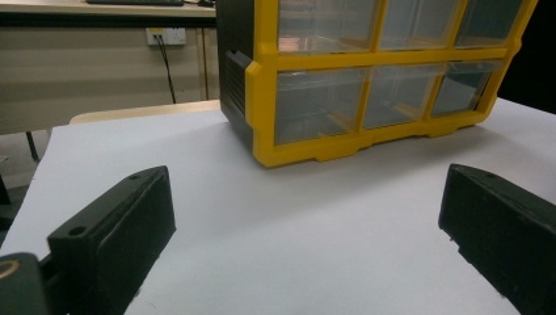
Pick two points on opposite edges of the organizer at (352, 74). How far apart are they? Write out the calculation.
Actual size: about 41.0 cm
Opposite edges: (220, 83), (500, 83)
Apparent size = 500 - 220 = 280 px
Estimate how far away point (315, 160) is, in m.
0.34
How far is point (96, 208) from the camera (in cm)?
6.8
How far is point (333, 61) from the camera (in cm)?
28.1
